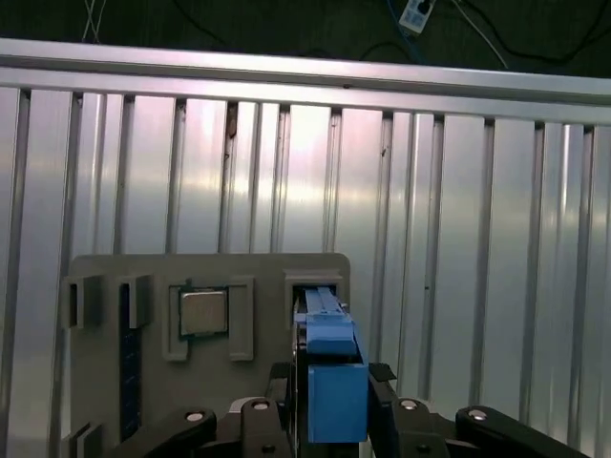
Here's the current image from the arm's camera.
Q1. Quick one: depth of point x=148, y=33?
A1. around 44.7 inches

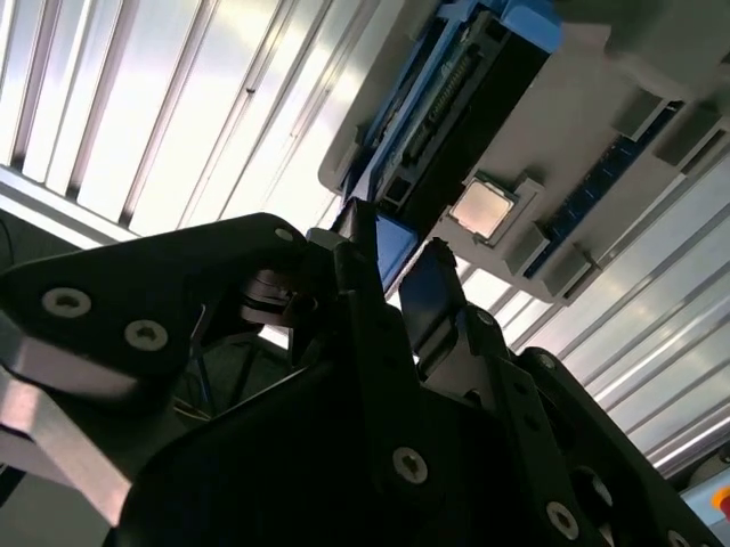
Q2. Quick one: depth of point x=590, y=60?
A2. around 10.3 inches

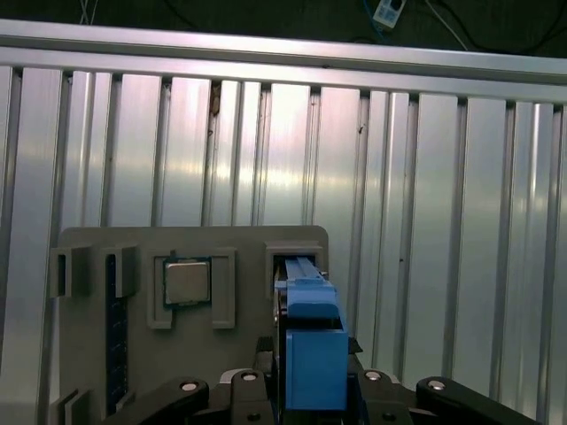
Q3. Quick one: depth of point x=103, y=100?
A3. around 11.0 inches

